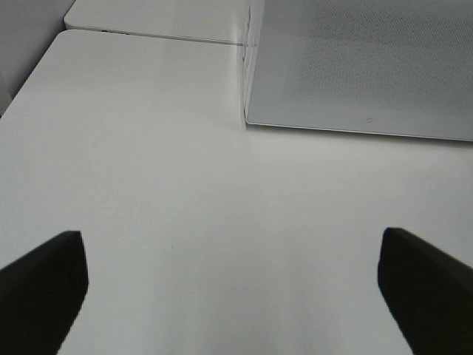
If I wanted my jaws lined up with the microwave near column 369, row 66, how far would I slide sideways?
1: 15.8 cm right
2: 15.8 cm left

1

Operator here: in the gripper camera, should I jog up or down to aim at the microwave near column 369, row 66?
1: down
2: up

2

